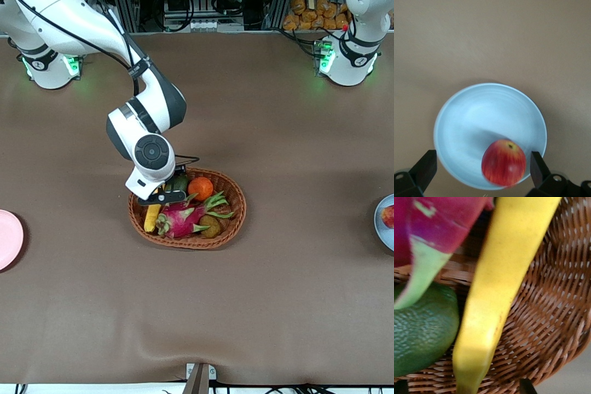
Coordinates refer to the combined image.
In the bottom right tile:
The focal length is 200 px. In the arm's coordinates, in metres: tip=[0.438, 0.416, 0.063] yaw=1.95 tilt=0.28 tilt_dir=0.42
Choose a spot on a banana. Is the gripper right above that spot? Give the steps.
Banana: pixel (503, 272)
Where the gripper would land: (464, 383)
Error right in the image ~ 0.028 m
Error up in the image ~ 0.090 m
Image right, in the arm's axes = (cos(yaw), sin(yaw)) = (cos(1.95), sin(1.95)) = (-0.370, 0.929)
Image up, in the arm's axes = (-sin(yaw), cos(yaw)) = (-0.929, -0.370)
Move = error right * image right + error up * image up = 0.028 * (-0.370, 0.929) + 0.090 * (-0.929, -0.370) = (-0.094, -0.007) m
Target = tip + move = (0.438, 0.416) + (-0.094, -0.007) = (0.344, 0.409) m
Distance to move = sqrt((-0.094)**2 + (-0.007)**2) = 0.094 m
Lined up (within 0.02 m)? 0.094 >= 0.02, so no
